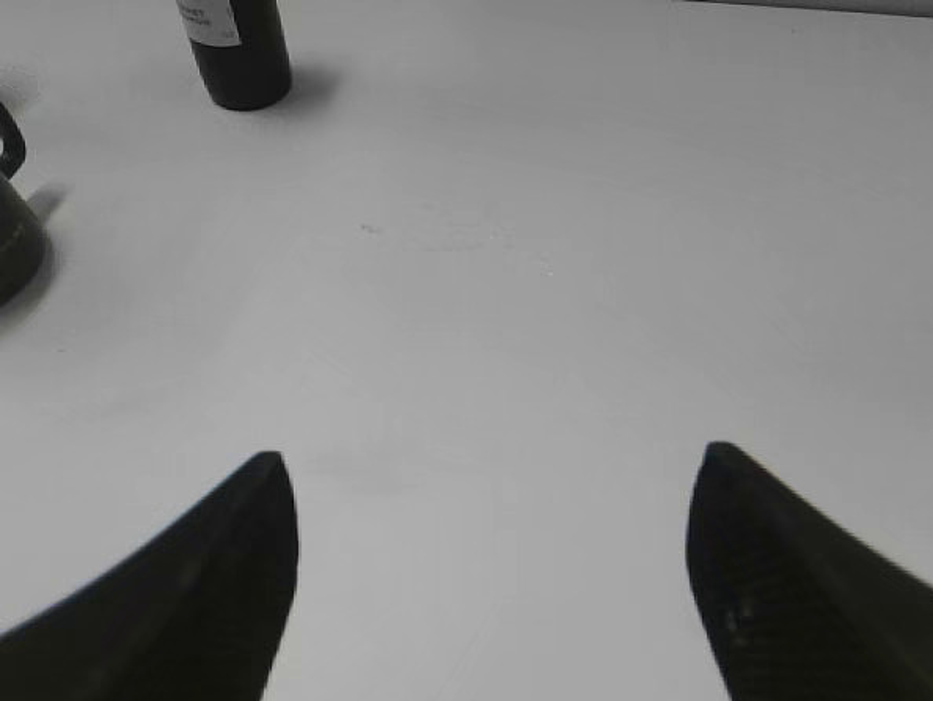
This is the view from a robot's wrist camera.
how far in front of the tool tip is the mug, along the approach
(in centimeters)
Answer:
29.6 centimetres
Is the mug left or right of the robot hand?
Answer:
left
